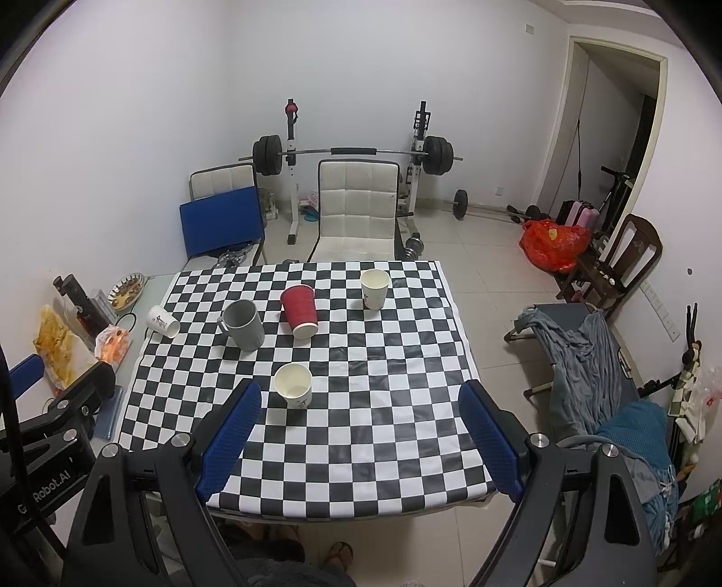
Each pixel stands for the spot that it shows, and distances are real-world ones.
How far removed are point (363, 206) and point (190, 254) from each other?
99.2 centimetres

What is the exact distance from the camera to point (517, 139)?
2050 mm

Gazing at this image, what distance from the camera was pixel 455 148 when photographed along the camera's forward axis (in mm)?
2162

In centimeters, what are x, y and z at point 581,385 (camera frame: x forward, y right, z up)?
(106.4, 116.2, -41.2)

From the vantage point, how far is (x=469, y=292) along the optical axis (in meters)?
1.844

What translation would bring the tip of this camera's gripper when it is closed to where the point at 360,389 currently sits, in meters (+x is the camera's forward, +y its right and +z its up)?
(0.457, 0.003, -0.144)

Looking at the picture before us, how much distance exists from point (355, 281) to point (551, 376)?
142.8 cm

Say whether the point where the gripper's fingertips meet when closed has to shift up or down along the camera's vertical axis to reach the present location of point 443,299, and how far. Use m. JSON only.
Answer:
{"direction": "up", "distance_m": 0.058}

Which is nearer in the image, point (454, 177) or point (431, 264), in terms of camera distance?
point (431, 264)

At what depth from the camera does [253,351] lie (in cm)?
64.0

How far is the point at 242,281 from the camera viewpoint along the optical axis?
80.2 centimetres

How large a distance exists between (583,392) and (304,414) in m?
1.381

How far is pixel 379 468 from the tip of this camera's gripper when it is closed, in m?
0.440

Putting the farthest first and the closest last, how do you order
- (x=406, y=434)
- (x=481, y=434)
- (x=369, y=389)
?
(x=369, y=389), (x=406, y=434), (x=481, y=434)

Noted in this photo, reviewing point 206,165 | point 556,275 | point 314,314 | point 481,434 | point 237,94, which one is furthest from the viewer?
point 556,275

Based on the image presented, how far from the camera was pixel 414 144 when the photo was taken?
192.4cm

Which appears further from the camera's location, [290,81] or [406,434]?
[290,81]

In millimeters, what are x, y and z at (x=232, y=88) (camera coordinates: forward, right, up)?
(1529, -999, 1727)

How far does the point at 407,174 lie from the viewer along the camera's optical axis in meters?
2.181

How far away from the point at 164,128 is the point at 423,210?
234.1cm

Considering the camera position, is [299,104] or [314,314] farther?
[299,104]

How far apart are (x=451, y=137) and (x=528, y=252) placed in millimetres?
1245

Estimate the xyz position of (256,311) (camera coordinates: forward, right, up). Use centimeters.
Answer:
(59.4, -22.9, -1.1)

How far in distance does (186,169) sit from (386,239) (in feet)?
3.991

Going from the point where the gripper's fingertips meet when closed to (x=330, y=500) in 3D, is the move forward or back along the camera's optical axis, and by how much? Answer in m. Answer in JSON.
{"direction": "forward", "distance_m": 0.296}

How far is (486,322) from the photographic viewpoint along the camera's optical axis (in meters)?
1.665

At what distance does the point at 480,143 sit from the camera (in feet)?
6.938
